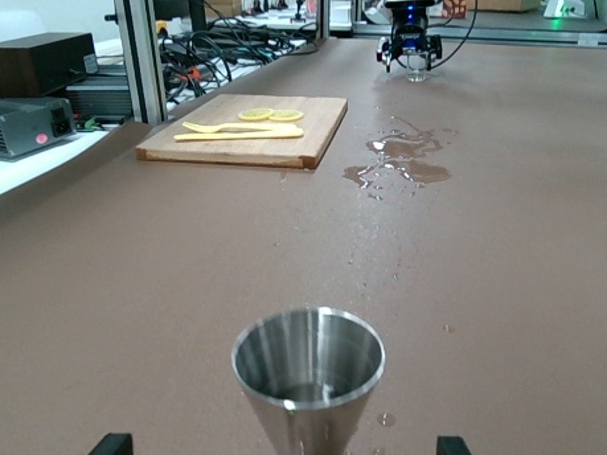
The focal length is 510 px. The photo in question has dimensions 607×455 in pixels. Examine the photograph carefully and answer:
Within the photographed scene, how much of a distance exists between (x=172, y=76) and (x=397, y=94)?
459 mm

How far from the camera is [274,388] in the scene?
0.559 feet

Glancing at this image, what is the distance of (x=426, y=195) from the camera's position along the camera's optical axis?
1.856 feet

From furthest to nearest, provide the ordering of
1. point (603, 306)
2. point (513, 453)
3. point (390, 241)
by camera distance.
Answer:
point (390, 241)
point (603, 306)
point (513, 453)

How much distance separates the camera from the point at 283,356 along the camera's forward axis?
6.86 inches

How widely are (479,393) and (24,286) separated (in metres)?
0.350

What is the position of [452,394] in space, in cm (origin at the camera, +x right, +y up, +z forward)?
(8.9, -9.9, 29.6)

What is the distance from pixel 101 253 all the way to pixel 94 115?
471mm

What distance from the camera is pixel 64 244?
47.5 cm

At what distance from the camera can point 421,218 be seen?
0.513 m

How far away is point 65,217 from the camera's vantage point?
52.5 centimetres

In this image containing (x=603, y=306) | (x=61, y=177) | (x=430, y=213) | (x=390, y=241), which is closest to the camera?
(x=603, y=306)

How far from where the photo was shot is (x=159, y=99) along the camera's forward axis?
79.8 centimetres

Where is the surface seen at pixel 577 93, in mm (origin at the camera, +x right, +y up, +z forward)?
(558, 273, 1035)

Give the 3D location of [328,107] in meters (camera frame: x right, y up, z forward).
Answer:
(0.042, 0.196, 0.854)

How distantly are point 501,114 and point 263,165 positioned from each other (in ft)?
1.546

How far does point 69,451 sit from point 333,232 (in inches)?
11.50

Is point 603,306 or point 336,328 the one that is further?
point 603,306

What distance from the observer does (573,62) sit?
138.0cm

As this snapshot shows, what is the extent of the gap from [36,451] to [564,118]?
88.8cm

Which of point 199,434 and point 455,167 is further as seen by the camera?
point 455,167

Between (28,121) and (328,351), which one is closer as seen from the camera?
(328,351)

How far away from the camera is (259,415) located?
15.2 cm
